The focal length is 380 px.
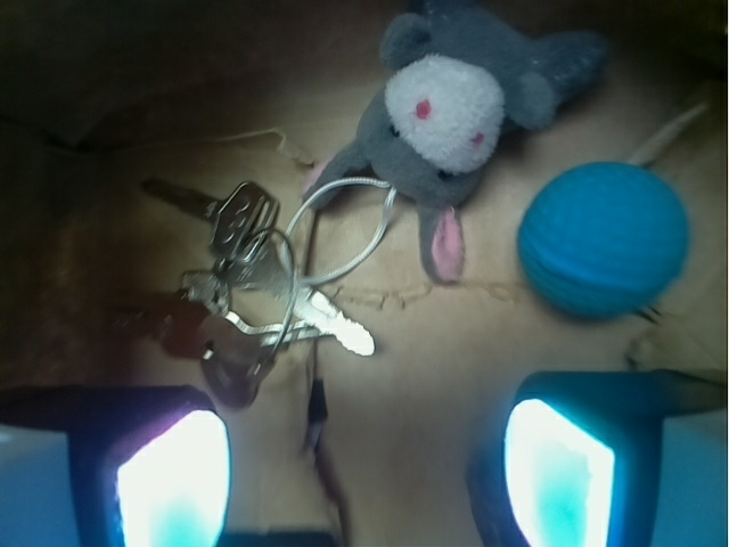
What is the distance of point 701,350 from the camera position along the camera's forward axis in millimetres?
105

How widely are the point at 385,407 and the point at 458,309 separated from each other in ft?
0.13

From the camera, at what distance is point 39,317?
12.6cm

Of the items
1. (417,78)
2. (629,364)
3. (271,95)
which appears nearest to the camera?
(417,78)

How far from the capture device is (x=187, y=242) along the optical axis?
138 mm

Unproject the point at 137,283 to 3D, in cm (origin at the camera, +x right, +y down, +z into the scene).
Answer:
(-8.0, 0.2, 14.1)

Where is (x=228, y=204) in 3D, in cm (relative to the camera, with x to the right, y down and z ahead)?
(-4.2, -2.7, 13.4)

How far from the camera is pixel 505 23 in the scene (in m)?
0.10

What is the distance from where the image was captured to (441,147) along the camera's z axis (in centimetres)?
9.1

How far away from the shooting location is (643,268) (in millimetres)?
81

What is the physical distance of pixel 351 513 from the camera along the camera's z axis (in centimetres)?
12.5

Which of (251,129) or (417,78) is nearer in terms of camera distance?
(417,78)

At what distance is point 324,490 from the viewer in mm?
127

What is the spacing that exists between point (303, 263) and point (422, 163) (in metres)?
0.05

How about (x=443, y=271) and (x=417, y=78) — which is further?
(x=443, y=271)

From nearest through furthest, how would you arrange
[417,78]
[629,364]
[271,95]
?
[417,78]
[629,364]
[271,95]

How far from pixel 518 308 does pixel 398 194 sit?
0.05 m

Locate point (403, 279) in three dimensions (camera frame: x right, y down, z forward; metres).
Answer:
(0.019, 0.000, 0.124)

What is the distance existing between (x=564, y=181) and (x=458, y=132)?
31 millimetres

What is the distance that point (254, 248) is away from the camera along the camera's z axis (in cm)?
13.2

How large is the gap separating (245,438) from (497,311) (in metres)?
0.10

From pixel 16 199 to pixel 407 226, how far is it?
129 millimetres
